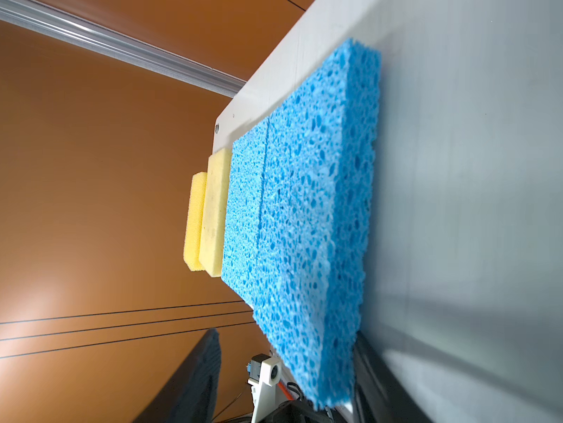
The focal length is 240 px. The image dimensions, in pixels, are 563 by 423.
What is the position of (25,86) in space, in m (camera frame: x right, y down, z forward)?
(-0.556, -0.255, 0.508)

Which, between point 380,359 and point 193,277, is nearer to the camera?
point 380,359

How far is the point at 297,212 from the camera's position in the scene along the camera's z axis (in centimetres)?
10.9

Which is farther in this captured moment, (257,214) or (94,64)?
(94,64)

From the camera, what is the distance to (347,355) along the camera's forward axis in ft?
0.28

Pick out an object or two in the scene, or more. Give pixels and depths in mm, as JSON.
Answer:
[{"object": "outer blue sponge", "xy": [310, 219], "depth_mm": 99}]

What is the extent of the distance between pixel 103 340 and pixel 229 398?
0.44 metres

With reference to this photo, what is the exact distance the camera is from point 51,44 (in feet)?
1.71

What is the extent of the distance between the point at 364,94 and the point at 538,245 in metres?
0.07

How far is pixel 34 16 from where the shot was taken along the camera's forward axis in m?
0.49

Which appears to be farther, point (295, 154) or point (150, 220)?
point (150, 220)

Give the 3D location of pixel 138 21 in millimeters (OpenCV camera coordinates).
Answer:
(-311, -386, 503)

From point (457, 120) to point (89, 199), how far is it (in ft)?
2.39

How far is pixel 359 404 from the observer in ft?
0.27

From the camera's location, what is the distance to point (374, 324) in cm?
9.0

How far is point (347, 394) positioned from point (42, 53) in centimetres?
80.1

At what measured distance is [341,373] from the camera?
0.09 m

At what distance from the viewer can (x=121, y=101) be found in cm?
59.1
